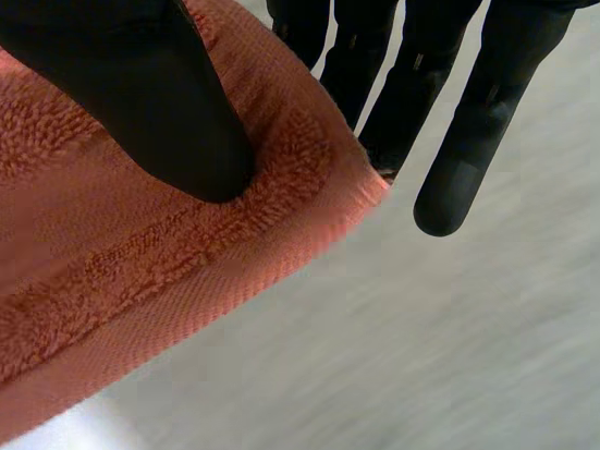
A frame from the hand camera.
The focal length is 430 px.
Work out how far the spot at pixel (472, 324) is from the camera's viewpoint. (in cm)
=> That's 55.5 cm.
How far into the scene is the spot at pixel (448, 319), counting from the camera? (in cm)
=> Roughly 55.4 cm from the viewpoint.
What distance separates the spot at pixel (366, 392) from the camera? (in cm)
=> 55.3 cm or so.
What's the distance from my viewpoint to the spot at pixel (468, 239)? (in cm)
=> About 55.1 cm from the camera.
